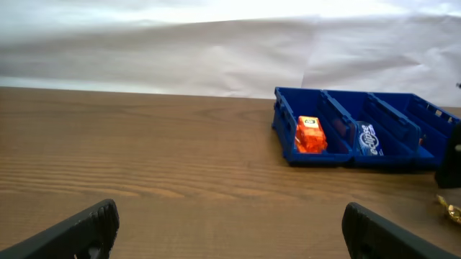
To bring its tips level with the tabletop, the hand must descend 7 in.
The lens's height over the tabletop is 10 in.
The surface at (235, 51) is 5 in above the tabletop.
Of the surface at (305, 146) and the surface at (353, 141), the surface at (353, 141) is higher.
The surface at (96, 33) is 6 in above the tabletop.
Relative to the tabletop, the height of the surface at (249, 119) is 0 in.
